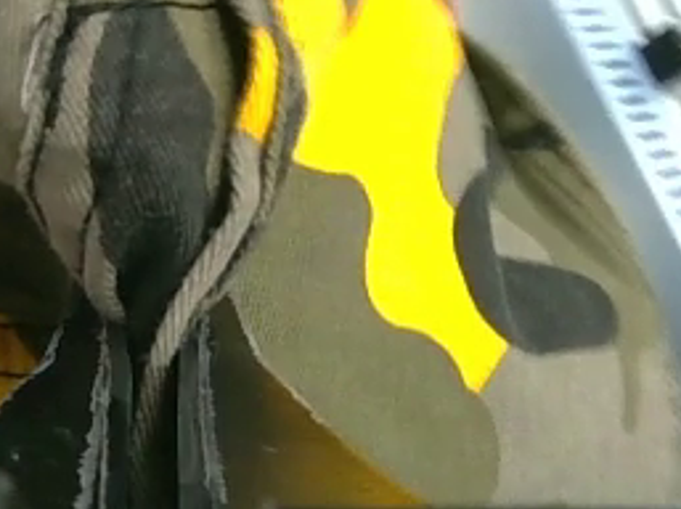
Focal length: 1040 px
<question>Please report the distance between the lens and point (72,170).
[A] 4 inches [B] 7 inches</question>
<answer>A</answer>
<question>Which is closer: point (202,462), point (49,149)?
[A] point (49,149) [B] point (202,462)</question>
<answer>B</answer>
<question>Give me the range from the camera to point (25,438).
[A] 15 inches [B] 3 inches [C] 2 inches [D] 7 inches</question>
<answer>B</answer>
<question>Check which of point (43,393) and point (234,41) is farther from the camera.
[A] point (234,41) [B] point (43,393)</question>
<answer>A</answer>
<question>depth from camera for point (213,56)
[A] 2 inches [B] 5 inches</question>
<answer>B</answer>
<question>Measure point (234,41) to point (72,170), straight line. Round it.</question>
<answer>1 inch</answer>
